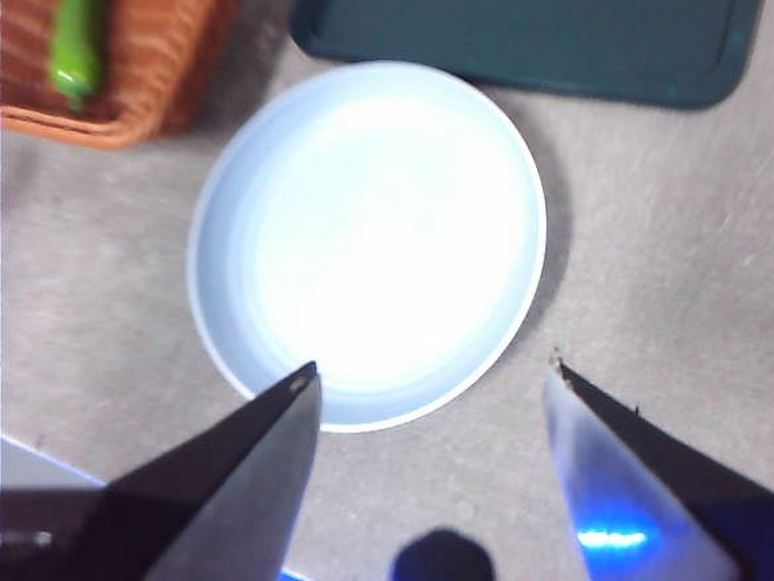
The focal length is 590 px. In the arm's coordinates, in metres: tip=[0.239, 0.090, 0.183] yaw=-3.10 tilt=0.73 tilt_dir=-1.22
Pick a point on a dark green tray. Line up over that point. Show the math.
Dark green tray: at (648, 24)
Where the gripper would land: (520, 421)
Offset right in the picture ≈ 0.077 m
Offset up in the picture ≈ 0.203 m
Picture right, in the arm's axes = (cos(yaw), sin(yaw)) = (cos(-3.10), sin(-3.10)) = (-0.999, -0.042)
Picture up, in the arm's axes = (-sin(yaw), cos(yaw)) = (0.042, -0.999)
Move = offset right · picture right + offset up · picture up = 0.077 · (-0.999, -0.042) + 0.203 · (0.042, -0.999) = (-0.068, -0.206) m
Target = tip + move = (0.239, 0.090) + (-0.068, -0.206) = (0.171, -0.116) m
Distance to move = √((-0.068)² + (-0.206)²) = 0.217 m
Lined up before moving (within 0.02 m)? 0.217 ≥ 0.02, so no
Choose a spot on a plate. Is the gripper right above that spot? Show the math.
Plate: at (368, 230)
Where the gripper would land: (520, 421)
Offset right in the picture ≈ -0.083 m
Offset up in the picture ≈ 0.106 m
Picture right, in the arm's axes = (cos(yaw), sin(yaw)) = (cos(-3.10), sin(-3.10)) = (-0.999, -0.042)
Picture up, in the arm's axes = (-sin(yaw), cos(yaw)) = (0.042, -0.999)
Move = offset right · picture right + offset up · picture up = -0.083 · (-0.999, -0.042) + 0.106 · (0.042, -0.999) = (0.087, -0.102) m
Target = tip + move = (0.239, 0.090) + (0.087, -0.102) = (0.326, -0.012) m
Distance to move = √(0.087² + (-0.102)²) = 0.134 m
Lined up (within 0.02 m)? 0.134 ≥ 0.02, so no
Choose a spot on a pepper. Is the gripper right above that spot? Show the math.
Pepper: at (77, 61)
Where the gripper would land: (520, 421)
Offset right in the picture ≈ -0.277 m
Offset up in the picture ≈ 0.227 m
Picture right, in the arm's axes = (cos(yaw), sin(yaw)) = (cos(-3.10), sin(-3.10)) = (-0.999, -0.042)
Picture up, in the arm's axes = (-sin(yaw), cos(yaw)) = (0.042, -0.999)
Move = offset right · picture right + offset up · picture up = -0.277 · (-0.999, -0.042) + 0.227 · (0.042, -0.999) = (0.286, -0.215) m
Target = tip + move = (0.239, 0.090) + (0.286, -0.215) = (0.525, -0.125) m
Distance to move = √(0.286² + (-0.215)²) = 0.358 m
Lined up (within 0.02 m)? 0.358 ≥ 0.02, so no
